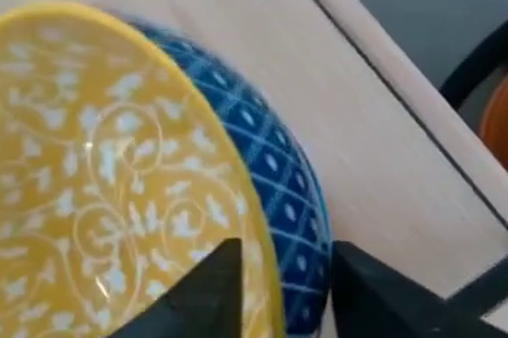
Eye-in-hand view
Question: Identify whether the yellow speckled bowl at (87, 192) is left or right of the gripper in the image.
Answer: left

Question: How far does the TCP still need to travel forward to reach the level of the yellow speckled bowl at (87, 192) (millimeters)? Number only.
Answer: 63

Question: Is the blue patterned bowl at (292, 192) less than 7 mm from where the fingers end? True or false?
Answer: false

